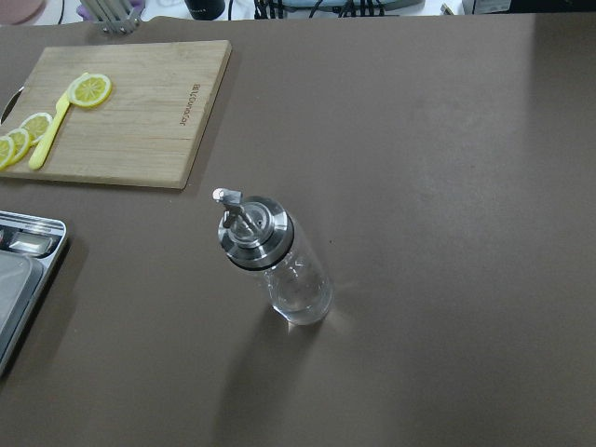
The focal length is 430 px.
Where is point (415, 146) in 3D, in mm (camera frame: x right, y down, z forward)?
(133, -86, 491)

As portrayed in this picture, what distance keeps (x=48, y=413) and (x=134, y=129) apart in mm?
348

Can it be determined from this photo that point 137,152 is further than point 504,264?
Yes

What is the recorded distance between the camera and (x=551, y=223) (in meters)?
0.420

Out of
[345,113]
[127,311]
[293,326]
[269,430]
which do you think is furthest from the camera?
[345,113]

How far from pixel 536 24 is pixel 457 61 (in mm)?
110

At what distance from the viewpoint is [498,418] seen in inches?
14.10

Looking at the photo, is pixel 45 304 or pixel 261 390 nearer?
pixel 261 390

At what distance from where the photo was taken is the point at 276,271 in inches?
13.16

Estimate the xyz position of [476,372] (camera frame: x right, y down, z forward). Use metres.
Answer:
(0.155, 0.132, 0.376)

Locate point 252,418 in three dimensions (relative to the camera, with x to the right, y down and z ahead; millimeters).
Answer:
(-43, 182, 398)

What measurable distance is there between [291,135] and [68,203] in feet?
0.996

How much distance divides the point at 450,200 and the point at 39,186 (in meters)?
0.529

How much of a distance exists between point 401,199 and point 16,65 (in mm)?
684

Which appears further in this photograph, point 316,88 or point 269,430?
point 316,88

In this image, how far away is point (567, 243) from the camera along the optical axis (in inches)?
16.11

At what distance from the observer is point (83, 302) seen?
0.491m

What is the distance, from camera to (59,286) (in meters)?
0.507

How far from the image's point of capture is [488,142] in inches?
18.67

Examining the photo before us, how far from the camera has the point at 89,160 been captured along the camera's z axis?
1.857ft

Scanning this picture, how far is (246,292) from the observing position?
454 mm

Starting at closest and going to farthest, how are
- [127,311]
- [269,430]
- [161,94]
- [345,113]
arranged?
[269,430]
[127,311]
[345,113]
[161,94]

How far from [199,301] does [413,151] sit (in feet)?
0.950
